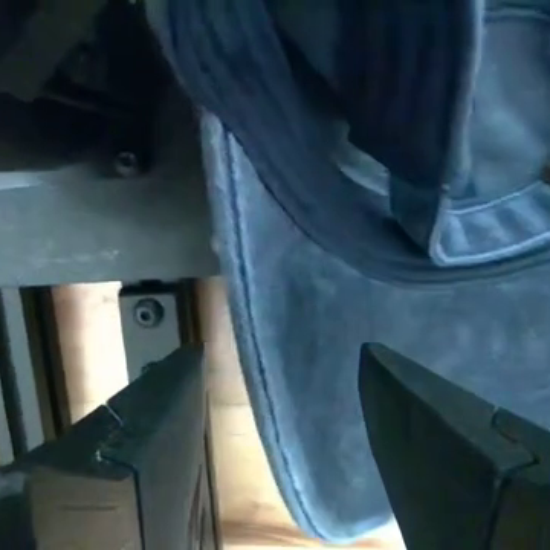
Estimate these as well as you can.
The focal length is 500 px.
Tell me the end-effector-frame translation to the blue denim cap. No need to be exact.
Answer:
Estimate: 36 mm right, 47 mm up and 7 mm forward.
